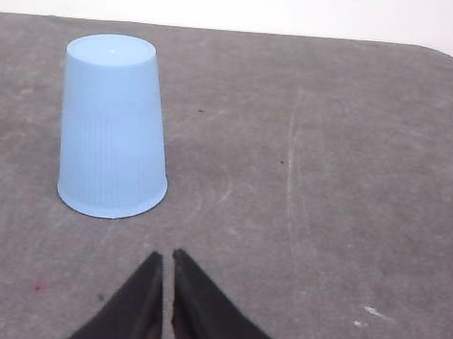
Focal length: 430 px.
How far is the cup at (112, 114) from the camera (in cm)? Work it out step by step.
Actual span ≈ 12.5 cm
Opposite edges: (112, 35), (112, 217)
Span in pixels = 217 - 35 = 182 px
Distance = focal length × actual span / span in pixels = 430 × 12.5 / 182 = 29.5 cm
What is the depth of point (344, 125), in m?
0.446
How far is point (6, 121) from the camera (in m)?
0.411
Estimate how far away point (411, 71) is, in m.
0.590
